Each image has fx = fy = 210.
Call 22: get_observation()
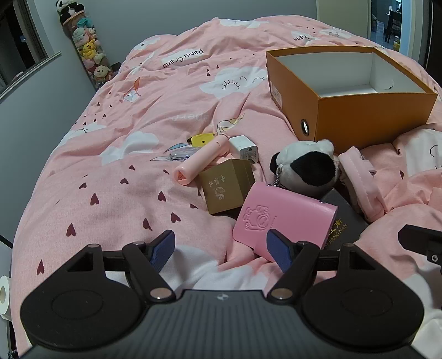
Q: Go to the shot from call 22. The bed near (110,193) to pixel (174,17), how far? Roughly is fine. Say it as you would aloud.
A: eighty-eight inches
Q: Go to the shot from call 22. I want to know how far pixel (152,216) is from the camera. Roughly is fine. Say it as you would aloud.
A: eight inches
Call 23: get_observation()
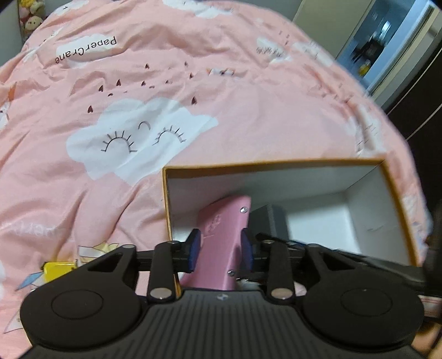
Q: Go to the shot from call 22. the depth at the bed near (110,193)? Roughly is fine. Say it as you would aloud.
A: seven inches
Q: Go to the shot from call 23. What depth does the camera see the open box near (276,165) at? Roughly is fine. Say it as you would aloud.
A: eight inches
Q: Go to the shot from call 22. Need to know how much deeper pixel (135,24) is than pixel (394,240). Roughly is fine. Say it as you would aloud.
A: fifty-five inches
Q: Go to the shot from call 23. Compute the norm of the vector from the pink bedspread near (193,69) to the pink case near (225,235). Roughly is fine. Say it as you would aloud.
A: sixteen inches
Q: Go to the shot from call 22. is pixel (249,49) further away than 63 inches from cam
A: no
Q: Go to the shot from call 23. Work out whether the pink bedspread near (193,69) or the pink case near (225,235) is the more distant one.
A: the pink bedspread
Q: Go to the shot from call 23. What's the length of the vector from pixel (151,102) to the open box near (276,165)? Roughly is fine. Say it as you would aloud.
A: ten inches
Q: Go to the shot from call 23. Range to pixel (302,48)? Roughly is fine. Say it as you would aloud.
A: twenty-seven inches
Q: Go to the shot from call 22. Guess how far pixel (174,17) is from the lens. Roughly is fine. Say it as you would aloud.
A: sixty-one inches
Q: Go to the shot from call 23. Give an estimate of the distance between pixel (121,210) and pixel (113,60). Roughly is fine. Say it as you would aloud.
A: fifteen inches
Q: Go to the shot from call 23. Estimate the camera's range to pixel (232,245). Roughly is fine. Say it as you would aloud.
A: seven inches
